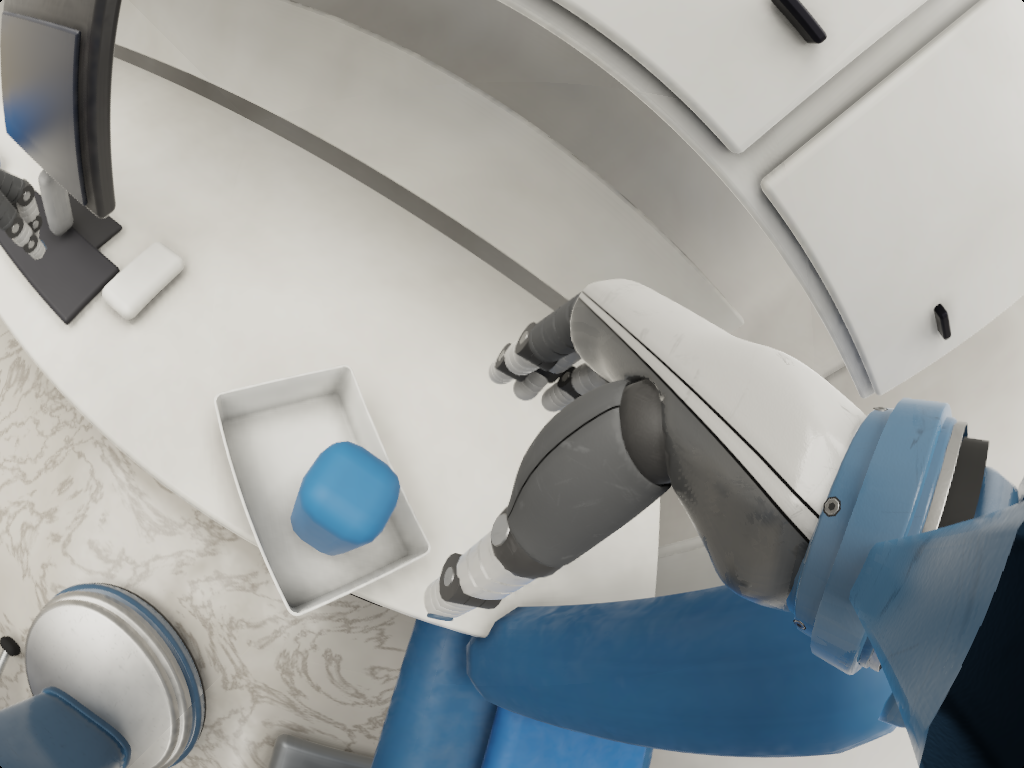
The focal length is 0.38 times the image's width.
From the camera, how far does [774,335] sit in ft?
3.627

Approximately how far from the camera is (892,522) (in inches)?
1.52

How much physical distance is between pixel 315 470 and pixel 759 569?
0.334 metres

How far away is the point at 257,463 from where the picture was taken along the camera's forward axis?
1.452 feet

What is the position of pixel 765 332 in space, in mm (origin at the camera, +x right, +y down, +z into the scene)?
(864, -176, 1109)

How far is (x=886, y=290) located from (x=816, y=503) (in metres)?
0.532

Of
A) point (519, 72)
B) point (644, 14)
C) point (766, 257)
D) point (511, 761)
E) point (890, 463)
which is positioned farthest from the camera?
point (766, 257)

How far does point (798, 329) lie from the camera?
1057 millimetres

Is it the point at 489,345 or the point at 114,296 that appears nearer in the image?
the point at 114,296

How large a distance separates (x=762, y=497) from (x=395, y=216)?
3.096 ft

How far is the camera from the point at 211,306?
1.604 feet

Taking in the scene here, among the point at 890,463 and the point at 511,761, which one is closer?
the point at 890,463

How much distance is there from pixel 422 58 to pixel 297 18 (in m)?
0.350

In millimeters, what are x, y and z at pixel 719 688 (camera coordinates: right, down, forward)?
(168, 247, 210)

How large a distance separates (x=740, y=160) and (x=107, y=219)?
3.298 feet

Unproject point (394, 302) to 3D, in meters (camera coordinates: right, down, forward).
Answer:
(-0.230, -0.160, 0.719)

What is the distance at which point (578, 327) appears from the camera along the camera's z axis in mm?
152

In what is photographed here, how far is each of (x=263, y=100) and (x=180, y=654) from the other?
153.6cm

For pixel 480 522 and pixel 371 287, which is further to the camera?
pixel 371 287

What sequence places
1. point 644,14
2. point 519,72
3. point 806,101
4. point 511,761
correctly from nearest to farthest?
point 644,14, point 806,101, point 511,761, point 519,72

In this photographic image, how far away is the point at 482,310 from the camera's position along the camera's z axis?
0.853 metres

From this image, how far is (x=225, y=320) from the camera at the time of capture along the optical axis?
1.630 ft

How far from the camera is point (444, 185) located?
2.588 feet
